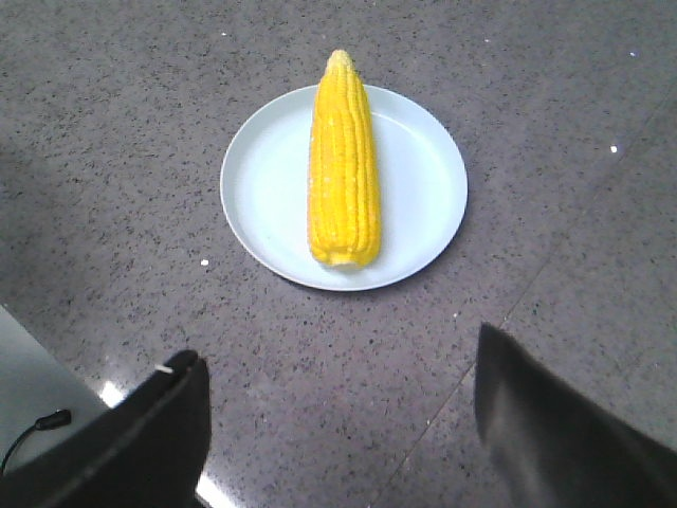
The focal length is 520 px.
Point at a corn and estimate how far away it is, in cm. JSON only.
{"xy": [344, 198], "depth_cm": 34.9}
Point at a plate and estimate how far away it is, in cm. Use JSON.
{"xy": [264, 169], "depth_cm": 41.1}
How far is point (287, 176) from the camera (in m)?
0.409
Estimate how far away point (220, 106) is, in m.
0.443
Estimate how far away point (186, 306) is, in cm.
36.3
